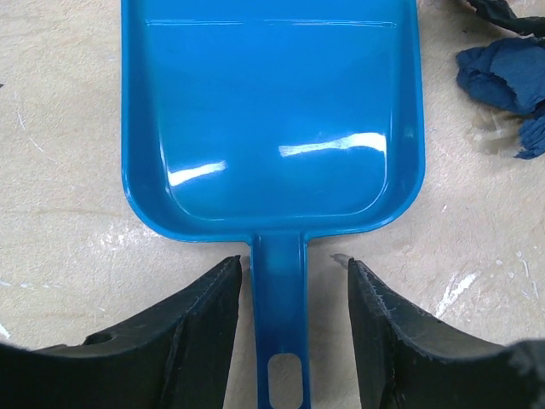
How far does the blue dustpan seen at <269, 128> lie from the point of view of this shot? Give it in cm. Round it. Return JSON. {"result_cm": 16}
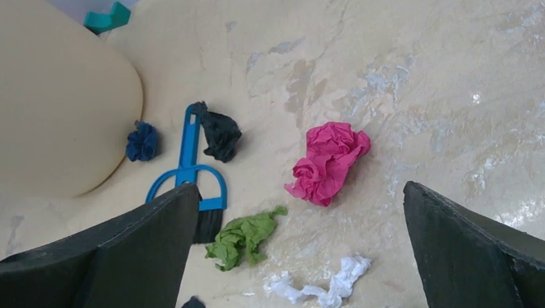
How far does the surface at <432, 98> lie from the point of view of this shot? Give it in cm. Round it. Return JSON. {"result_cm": 28}
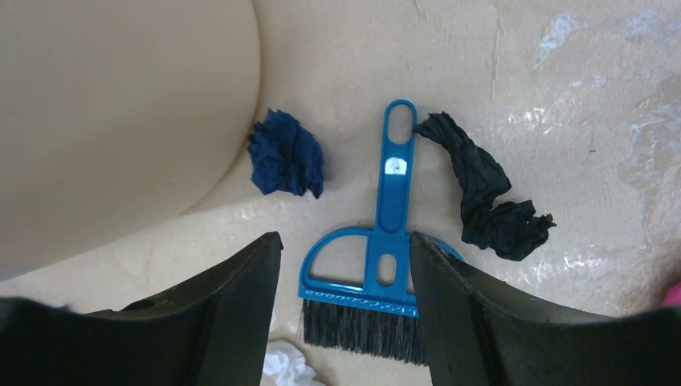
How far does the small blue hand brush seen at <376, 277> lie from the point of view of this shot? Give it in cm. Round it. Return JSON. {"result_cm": 21}
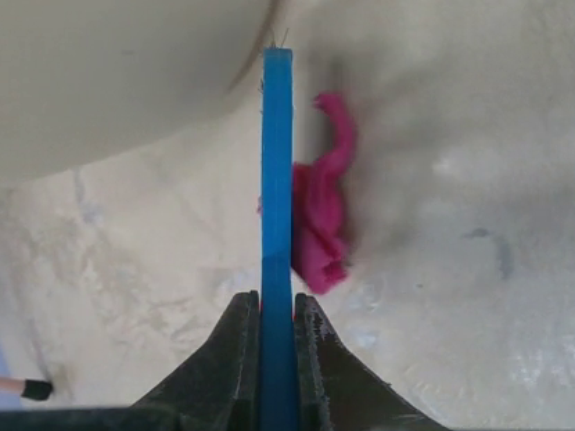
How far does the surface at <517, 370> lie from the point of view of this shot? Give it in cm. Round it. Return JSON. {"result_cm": 20}
